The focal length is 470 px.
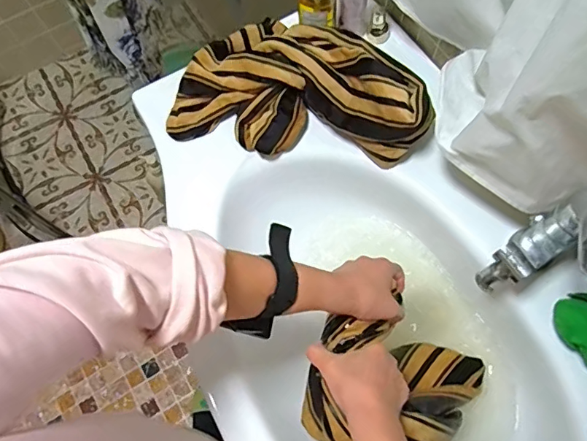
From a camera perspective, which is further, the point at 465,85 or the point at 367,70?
the point at 367,70

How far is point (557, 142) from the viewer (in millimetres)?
428

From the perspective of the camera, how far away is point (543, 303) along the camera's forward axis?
2.087 feet

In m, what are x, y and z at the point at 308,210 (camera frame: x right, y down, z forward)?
(0.022, -0.015, 0.725)

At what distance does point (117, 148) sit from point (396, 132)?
1.45 meters

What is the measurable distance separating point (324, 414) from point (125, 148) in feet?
5.09

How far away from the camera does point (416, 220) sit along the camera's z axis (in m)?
0.73

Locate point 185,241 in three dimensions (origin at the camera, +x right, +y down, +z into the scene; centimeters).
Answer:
(-8.0, 1.5, 35.1)

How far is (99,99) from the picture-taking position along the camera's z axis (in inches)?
76.26

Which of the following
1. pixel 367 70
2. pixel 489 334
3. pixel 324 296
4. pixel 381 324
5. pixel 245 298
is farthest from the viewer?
pixel 489 334

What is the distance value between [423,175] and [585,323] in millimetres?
282

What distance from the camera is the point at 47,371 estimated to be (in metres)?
0.27

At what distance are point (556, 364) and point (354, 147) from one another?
399mm

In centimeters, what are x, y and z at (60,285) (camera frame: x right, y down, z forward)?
(-14.1, 3.9, 28.6)

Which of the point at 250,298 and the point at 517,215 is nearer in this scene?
the point at 250,298

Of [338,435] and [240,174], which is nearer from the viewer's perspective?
[338,435]

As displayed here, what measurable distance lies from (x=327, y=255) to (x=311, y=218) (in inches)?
2.59

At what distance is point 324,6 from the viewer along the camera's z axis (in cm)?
66.8

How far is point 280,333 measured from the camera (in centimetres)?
59.8

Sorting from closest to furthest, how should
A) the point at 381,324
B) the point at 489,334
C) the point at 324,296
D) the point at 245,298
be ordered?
the point at 245,298, the point at 324,296, the point at 381,324, the point at 489,334

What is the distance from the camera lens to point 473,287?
2.317ft

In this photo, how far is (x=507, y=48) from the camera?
446 millimetres

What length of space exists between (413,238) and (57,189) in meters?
1.47
